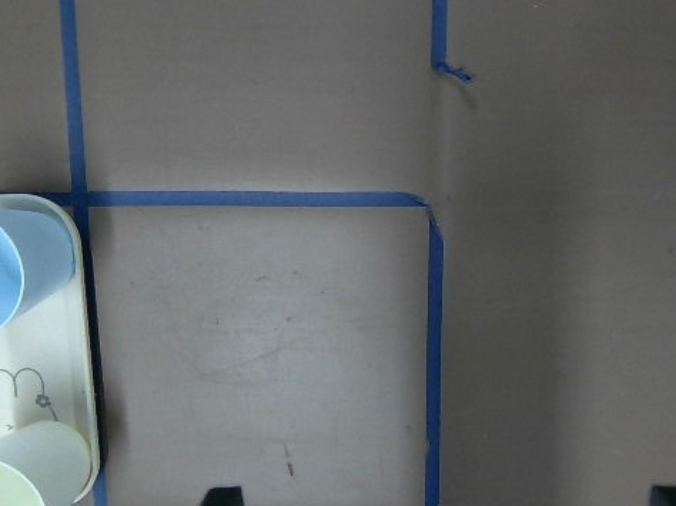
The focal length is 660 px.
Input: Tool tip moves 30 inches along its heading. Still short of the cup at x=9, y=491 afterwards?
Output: No
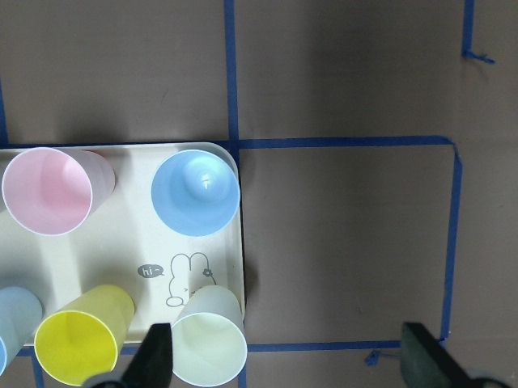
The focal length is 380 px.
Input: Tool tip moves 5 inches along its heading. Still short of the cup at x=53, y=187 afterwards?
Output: Yes
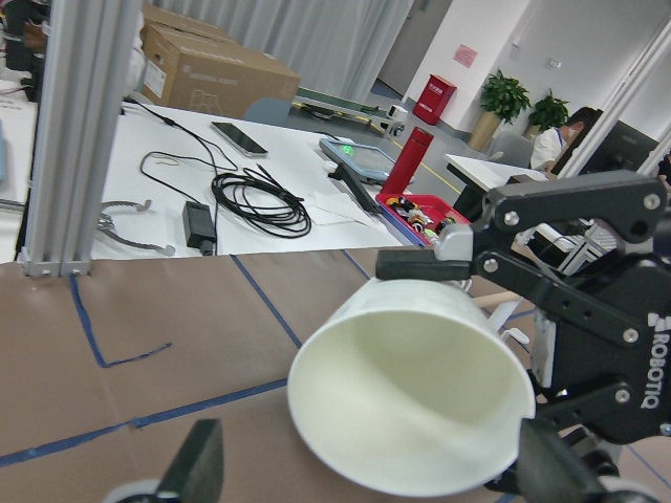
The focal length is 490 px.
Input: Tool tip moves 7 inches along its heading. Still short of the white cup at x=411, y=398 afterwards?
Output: No
